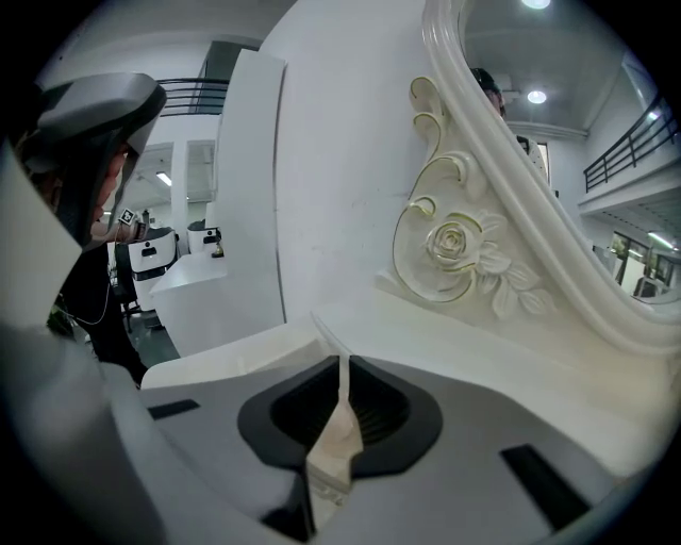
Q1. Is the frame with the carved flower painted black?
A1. No, the frame is white with touches of gold.

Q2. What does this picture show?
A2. A wide-angle view from a gripper shows its grey and black body and pale fingertips in front of a carved white mirror frame, with a person holding a grey device on the left and white chairs and a railed upper level behind.

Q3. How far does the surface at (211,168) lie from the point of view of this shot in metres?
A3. 2.399

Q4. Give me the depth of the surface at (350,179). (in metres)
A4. 0.324

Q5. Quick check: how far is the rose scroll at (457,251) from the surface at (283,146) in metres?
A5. 0.739

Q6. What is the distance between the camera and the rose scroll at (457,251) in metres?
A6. 0.152

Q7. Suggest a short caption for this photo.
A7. A gripper's view of an ornate white mirror frame in a bright, salon-like room.

